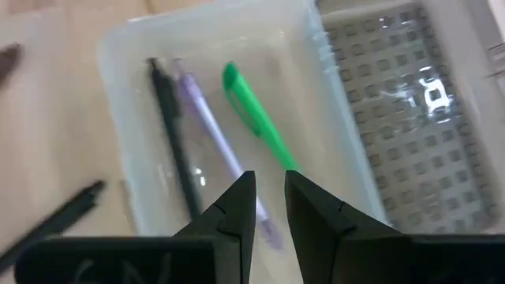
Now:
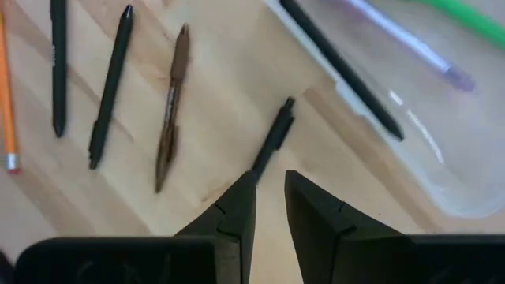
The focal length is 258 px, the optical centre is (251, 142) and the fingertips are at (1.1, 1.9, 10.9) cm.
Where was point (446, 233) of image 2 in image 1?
out of view
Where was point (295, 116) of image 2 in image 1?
[99, 202]
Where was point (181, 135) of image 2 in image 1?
out of view
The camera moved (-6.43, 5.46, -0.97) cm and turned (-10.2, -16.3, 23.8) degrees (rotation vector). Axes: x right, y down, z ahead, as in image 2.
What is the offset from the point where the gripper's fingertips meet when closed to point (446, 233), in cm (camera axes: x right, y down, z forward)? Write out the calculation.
Same point in image 1: out of view, so can't triangulate
Depth ≈ 19.2 cm
Right of the camera ≈ 14.7 cm
Down from the camera ≈ 6.9 cm
Offset = (right, down, depth) − fingertips = (14.7, 6.9, 19.2) − (1.1, 1.9, 10.9) = (13.6, 5.0, 8.3) cm
If I closed now, would that point be between the fingertips? no
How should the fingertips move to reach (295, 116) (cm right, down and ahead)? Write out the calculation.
Same point in image 1: (99, 202)
Lens distortion: small
Without the rotation = (99, 202) rotated by (10.2, 16.3, -23.8) degrees = (210, 187)
Disparity in x = 210 − 295 = -85 px
Pixels from centre = 210 − 251 = -41 px
Depth = (focal length × move right − pixels from centre × move ahead) / disparity = (258 × (-6.43) − (-41) × (-0.97)) / (-85) = (-1658.94 − 39.77) / (-85) = -1698.71 / (-85) = 20.0 cm
Right of the camera = (x − centre x) × depth / focal length = (295 − 251) × 20.0 / 258 = 3.4 cm
Down from the camera = (y − centre y) × depth / focal length = (116 − 142) × 20.0 / 258 = -2.0 cm
Offset = (right, down, depth) − fingertips = (3.4, -2.0, 20.0) − (1.1, 1.9, 10.9) = (2.3, -3.9, 9.1) cm
If I closed now, would that point be between the fingertips? no
